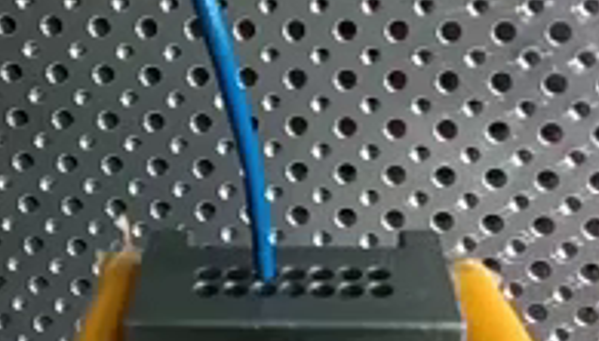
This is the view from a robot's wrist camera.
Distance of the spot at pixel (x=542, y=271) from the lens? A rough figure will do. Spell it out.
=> Three hundred ninety-one millimetres.
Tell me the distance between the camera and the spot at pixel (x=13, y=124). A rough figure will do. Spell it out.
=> Three hundred ninety-four millimetres.
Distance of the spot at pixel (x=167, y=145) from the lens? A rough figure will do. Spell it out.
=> Three hundred eighty-nine millimetres.
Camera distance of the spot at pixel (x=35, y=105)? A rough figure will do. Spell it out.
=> Three hundred eighty-nine millimetres.
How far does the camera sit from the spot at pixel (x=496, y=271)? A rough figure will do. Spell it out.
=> Three hundred ninety-one millimetres.
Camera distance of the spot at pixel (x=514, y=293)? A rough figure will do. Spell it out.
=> Three hundred ninety-five millimetres.
